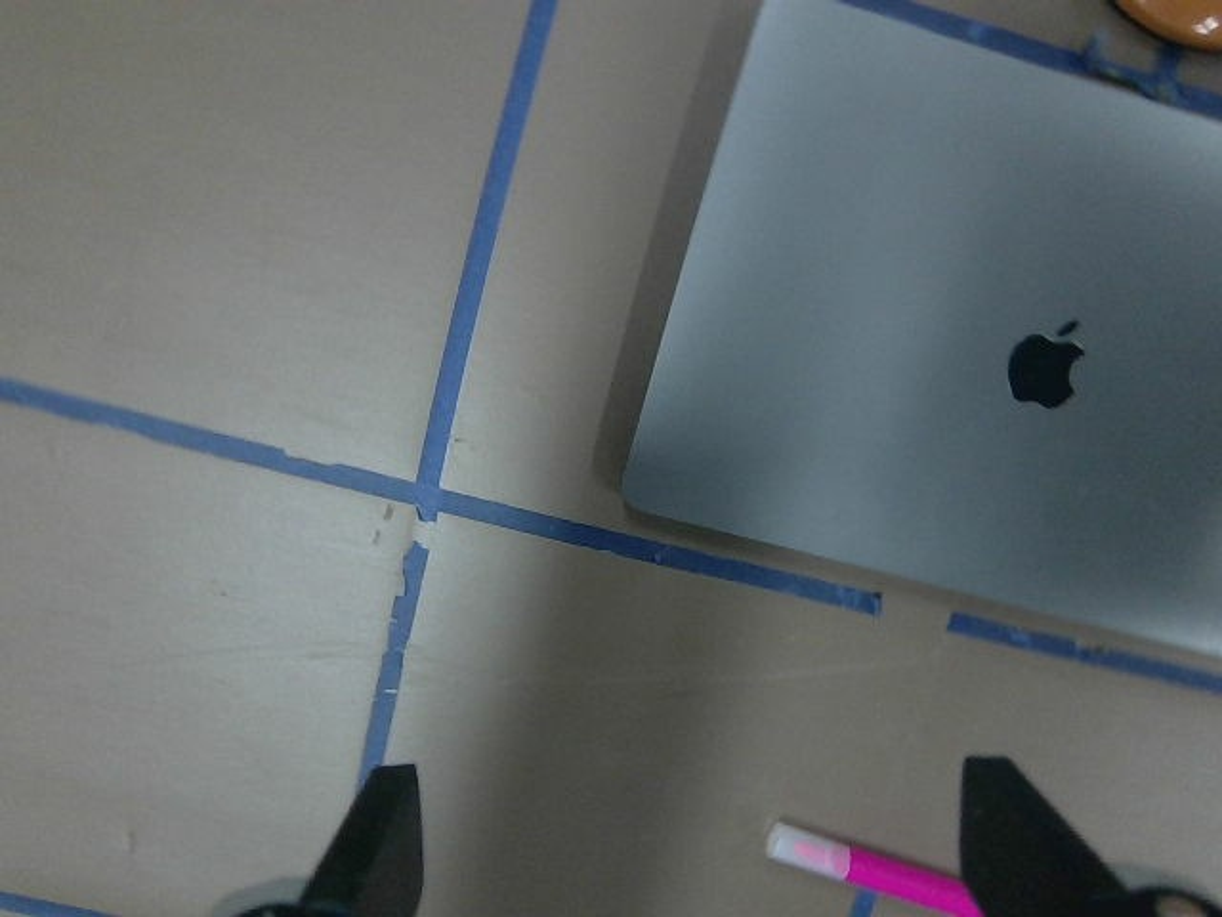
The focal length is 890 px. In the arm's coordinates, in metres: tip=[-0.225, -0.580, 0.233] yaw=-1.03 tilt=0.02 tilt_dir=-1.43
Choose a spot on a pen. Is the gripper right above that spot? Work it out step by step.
Pen: at (869, 870)
Going straight down, the gripper lands at: (636, 529)
Offset right in the image ≈ 0.104 m
Offset up in the image ≈ -0.163 m
Image right, in the arm's axes = (cos(yaw), sin(yaw)) = (cos(-1.03), sin(-1.03)) = (0.515, -0.857)
Image up, in the arm's axes = (-sin(yaw), cos(yaw)) = (0.857, 0.515)
Move = offset right × image right + offset up × image up = 0.104 × (0.515, -0.857) + (-0.163) × (0.857, 0.515) = (-0.086, -0.173) m
Goal = tip + move = (-0.225, -0.580) + (-0.086, -0.173) = (-0.311, -0.753) m
Length of the move = √((-0.086)² + (-0.173)²) = 0.193 m
Lined up (within 0.02 m)? 0.193 ≥ 0.02, so no
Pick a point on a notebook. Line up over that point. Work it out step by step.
Notebook: at (955, 325)
Going straight down, the gripper lands at: (636, 529)
Offset right in the image ≈ 0.132 m
Offset up in the image ≈ 0.084 m
Image right, in the arm's axes = (cos(yaw), sin(yaw)) = (cos(-1.03), sin(-1.03)) = (0.515, -0.857)
Image up, in the arm's axes = (-sin(yaw), cos(yaw)) = (0.857, 0.515)
Move = offset right × image right + offset up × image up = 0.132 × (0.515, -0.857) + 0.084 × (0.857, 0.515) = (0.140, -0.070) m
Goal = tip + move = (-0.225, -0.580) + (0.140, -0.070) = (-0.085, -0.650) m
Length of the move = √(0.140² + (-0.070)²) = 0.157 m
Lined up already (within 0.02 m)? 0.157 ≥ 0.02, so no
